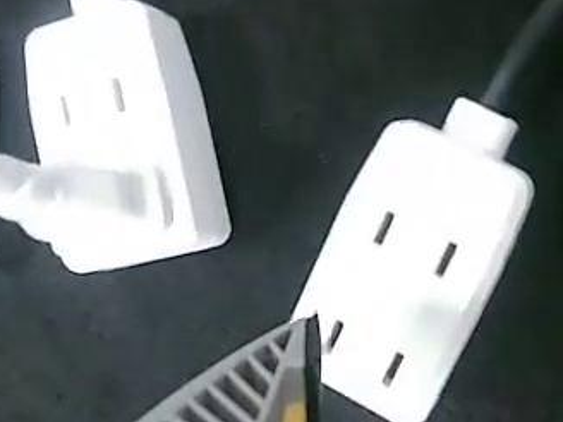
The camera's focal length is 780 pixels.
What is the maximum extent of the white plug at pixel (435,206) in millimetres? 53 mm
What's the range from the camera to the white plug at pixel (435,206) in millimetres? 126 mm
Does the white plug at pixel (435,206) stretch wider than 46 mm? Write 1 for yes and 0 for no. 0
